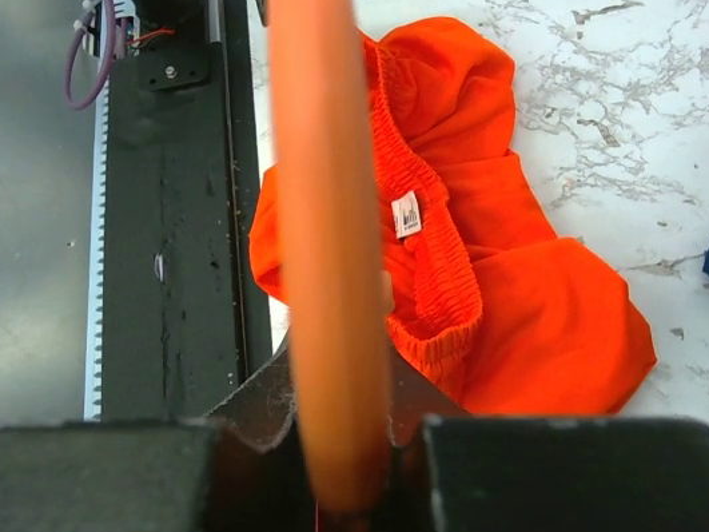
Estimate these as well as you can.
Query: So how far away from us is point x=3, y=11 in this picture?
Result: 565 mm or so.
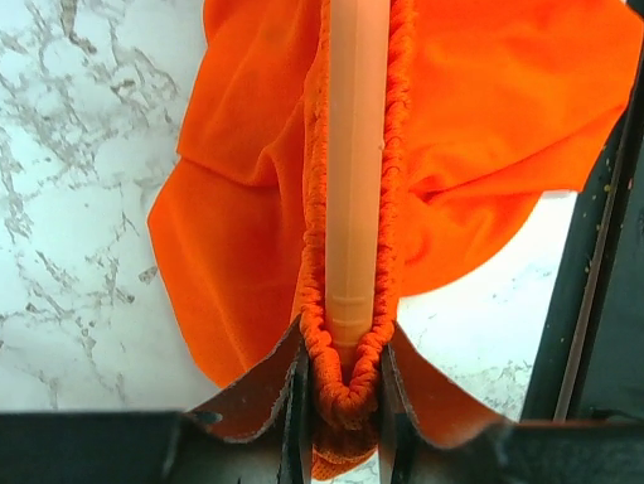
Query: So how far away from us is point x=586, y=221 in this picture?
Result: 281 mm or so.
